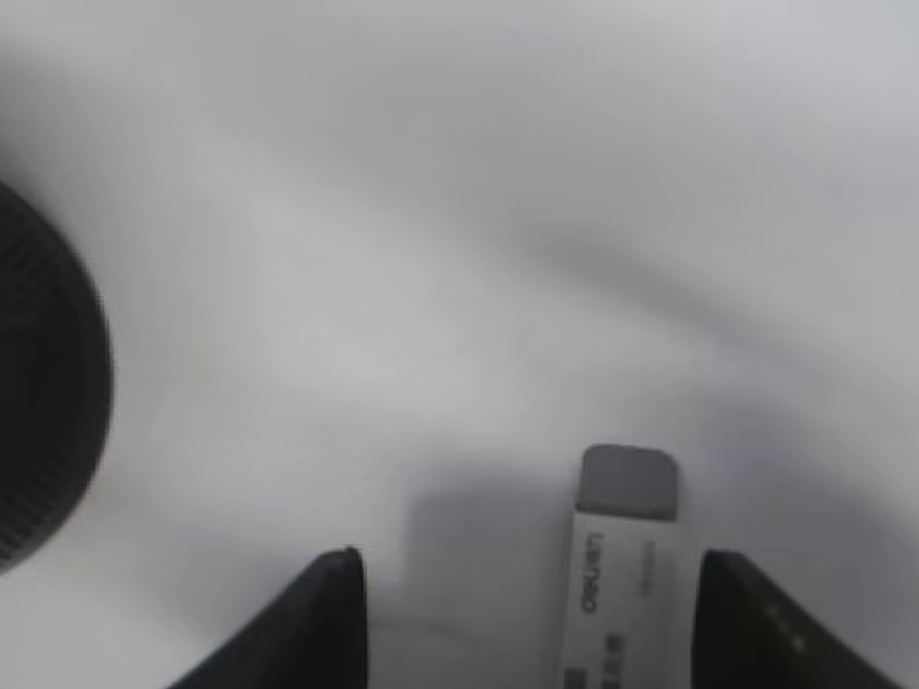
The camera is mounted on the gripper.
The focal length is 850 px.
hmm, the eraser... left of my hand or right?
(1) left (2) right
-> (2)
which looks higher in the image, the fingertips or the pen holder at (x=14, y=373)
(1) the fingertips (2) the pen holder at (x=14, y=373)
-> (2)
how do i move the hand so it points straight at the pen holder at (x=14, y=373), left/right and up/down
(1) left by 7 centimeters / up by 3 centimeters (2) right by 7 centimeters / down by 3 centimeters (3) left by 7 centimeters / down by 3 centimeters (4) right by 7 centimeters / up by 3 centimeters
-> (1)
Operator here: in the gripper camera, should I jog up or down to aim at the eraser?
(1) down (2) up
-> (1)
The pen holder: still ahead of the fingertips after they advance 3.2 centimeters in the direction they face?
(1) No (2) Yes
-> (1)
